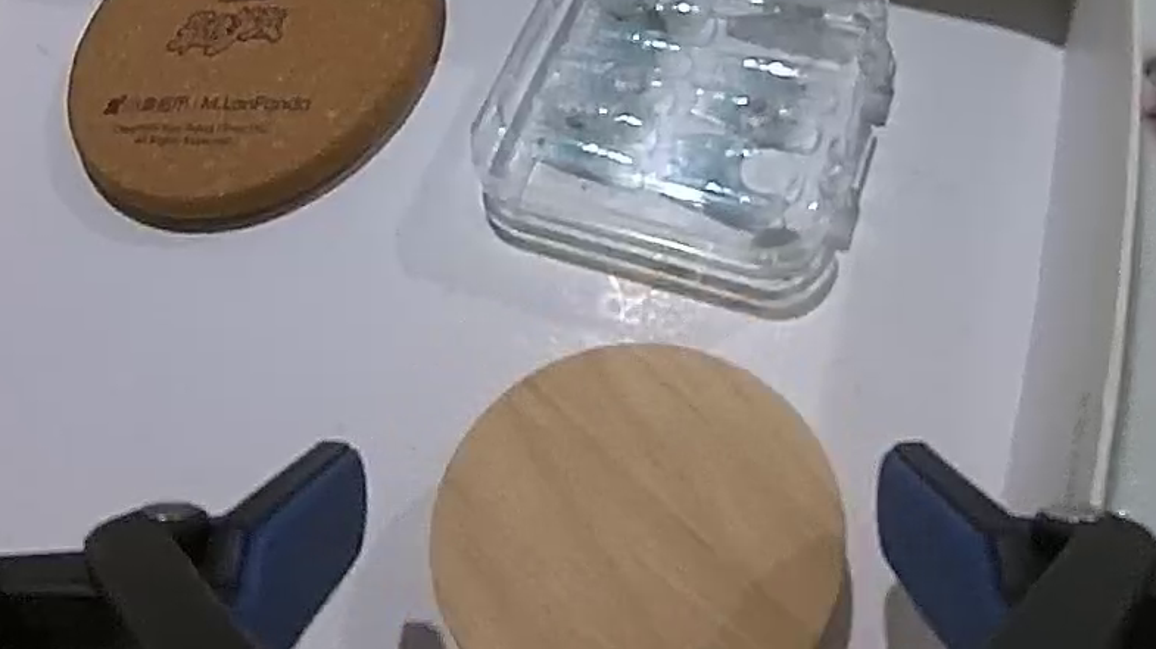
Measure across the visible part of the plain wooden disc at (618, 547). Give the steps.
Real size ≈ 6.7 cm
Edges: (429, 547), (846, 547)
Apparent size = 846 − 429 = 417 px
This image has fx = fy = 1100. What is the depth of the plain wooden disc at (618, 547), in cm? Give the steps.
Distance from the camera = focal length × real size / apparent size = 1100 × 6.7 / 417 = 17.7 cm
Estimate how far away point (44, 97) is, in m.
0.26
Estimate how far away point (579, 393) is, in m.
0.18
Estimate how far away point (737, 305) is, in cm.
20.5
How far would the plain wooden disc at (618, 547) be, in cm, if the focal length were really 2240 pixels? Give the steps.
Distance from the camera = focal length × real size / apparent size = 2240 × 6.7 / 417 = 36.0 cm
